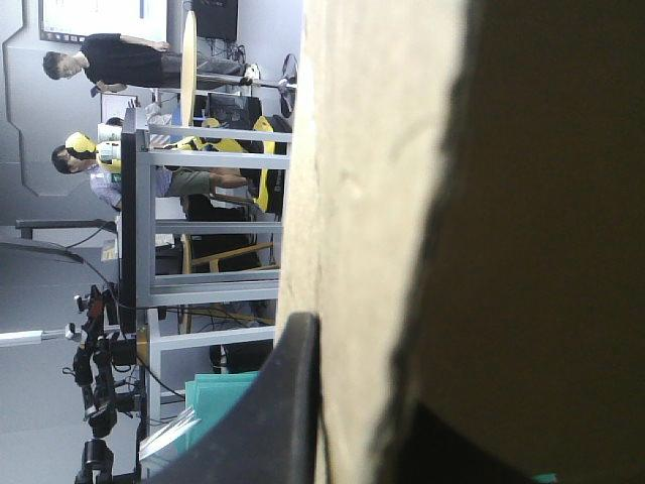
Q: Order the surface at <131, 344> and the surface at <310, 377> by distance to the camera: which is closest? Reply in plain English.
A: That would be the surface at <310, 377>.
Q: Quick check: how far is the surface at <310, 377> from the surface at <212, 389>? Roughly is fine. Reply in plain English.
A: It comes to 2.7m.
Q: How do the surface at <316, 373> and the surface at <154, 64> compare, which is closer to the camera? Reply in plain English.
A: The surface at <316, 373> is closest.
Q: depth from camera for the surface at <212, 389>
Roughly is fine. Reply in plain English.
A: It's about 2.6m away.
Q: Where along the depth axis is the surface at <126, 209>, counting from the camera? Roughly is fine. Reply in plain English.
A: The surface at <126, 209> sits about 2.5m away.
Q: From this vantage point, how far off is the surface at <129, 174>? Roughly is fine. Reply in plain English.
A: Maybe 2.5m.
